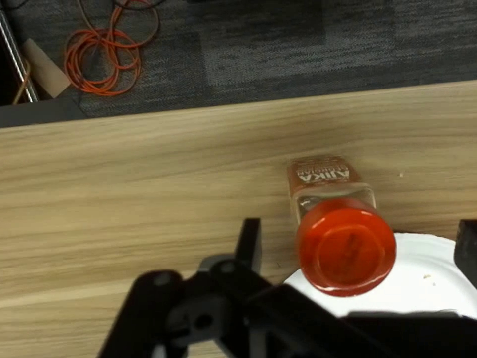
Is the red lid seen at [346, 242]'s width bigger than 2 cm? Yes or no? yes
